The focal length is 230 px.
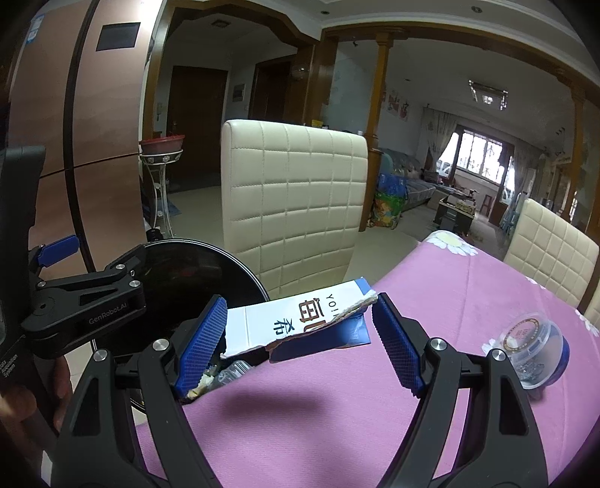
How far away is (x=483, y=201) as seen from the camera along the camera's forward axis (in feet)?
13.338

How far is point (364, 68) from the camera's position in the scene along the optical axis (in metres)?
2.426

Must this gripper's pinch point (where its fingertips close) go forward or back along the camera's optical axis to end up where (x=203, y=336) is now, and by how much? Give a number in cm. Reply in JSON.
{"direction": "back", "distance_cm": 4.5}

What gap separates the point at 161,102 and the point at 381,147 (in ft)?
12.710

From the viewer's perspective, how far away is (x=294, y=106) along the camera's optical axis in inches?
94.53

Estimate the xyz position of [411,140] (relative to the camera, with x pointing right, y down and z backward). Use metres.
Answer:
(2.597, -2.327, -4.550)

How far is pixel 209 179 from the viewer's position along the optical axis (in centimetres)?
355.3

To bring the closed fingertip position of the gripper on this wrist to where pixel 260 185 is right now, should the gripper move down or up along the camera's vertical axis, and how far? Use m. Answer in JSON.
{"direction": "up", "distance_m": 0.141}

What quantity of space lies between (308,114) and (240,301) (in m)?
2.584

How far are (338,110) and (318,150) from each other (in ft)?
8.189

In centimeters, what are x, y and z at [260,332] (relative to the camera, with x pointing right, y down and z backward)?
(-2.0, 4.6, -11.0)

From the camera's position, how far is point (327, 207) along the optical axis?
0.560m

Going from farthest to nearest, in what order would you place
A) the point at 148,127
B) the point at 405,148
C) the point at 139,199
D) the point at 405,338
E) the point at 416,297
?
the point at 405,148 > the point at 148,127 > the point at 139,199 > the point at 416,297 > the point at 405,338

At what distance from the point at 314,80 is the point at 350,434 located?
9.390ft

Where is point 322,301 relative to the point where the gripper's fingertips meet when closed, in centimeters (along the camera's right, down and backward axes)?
(1.1, -0.4, 1.0)

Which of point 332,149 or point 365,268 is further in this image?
point 365,268

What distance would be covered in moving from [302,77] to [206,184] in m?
2.181

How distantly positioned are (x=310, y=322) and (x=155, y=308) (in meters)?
0.292

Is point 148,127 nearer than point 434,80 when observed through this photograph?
Yes

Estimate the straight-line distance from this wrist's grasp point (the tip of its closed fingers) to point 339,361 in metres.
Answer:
0.109

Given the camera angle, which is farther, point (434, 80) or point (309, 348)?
point (434, 80)

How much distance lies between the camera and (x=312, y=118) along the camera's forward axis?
2.424 meters

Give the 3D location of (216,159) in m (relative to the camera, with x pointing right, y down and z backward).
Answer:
(-1.511, -1.488, -3.846)

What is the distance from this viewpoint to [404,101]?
12.288ft

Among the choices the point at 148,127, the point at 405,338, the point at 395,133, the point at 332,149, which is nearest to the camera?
the point at 405,338

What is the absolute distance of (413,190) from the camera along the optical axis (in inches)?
125.44

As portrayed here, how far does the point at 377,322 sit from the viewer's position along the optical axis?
108 mm
